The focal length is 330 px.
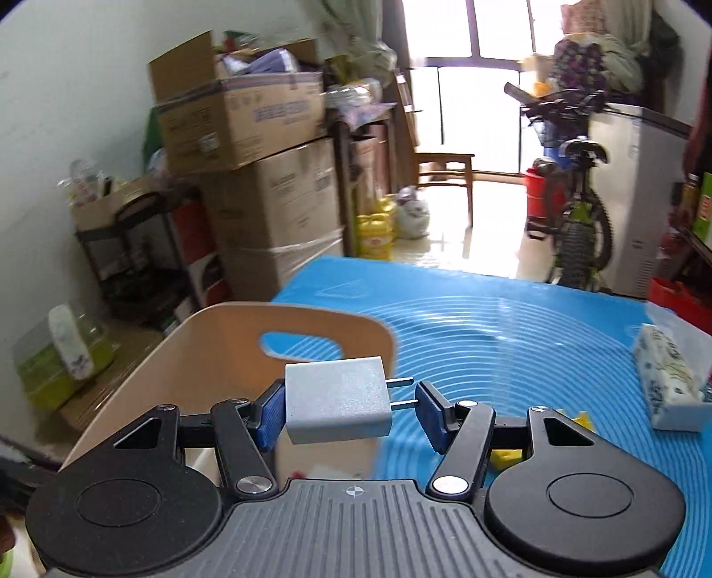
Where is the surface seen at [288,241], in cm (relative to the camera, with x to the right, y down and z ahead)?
(-20.1, -21.2, 95.4)

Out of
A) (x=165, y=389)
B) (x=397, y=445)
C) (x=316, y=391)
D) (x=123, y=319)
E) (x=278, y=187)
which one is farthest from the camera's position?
(x=123, y=319)

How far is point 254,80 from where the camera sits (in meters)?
0.652

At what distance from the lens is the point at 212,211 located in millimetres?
912

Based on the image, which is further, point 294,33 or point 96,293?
point 294,33

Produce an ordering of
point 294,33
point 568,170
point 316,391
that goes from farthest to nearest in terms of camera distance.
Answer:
point 294,33 → point 568,170 → point 316,391

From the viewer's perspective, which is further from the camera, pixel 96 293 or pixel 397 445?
pixel 96 293

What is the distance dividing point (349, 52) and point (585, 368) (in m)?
1.793

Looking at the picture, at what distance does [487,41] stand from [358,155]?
6.589 feet

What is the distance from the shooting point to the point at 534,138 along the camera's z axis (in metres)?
2.308

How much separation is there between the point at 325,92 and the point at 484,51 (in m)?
2.074

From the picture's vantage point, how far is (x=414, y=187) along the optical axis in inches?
68.94

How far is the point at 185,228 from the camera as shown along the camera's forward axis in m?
0.912

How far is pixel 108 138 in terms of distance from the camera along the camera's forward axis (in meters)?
0.871

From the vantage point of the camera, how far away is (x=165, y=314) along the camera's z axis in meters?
0.923

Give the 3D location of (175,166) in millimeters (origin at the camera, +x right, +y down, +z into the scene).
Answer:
(-495, -403, 754)

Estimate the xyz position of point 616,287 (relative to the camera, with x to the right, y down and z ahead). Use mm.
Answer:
(1145, -113, 1129)

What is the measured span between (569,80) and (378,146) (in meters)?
1.201

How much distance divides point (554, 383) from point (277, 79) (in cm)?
92.8

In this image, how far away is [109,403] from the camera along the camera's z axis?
20.0 centimetres

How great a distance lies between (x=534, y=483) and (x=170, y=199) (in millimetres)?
1083

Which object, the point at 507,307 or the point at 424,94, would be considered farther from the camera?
the point at 424,94

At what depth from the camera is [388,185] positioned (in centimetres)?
177.1
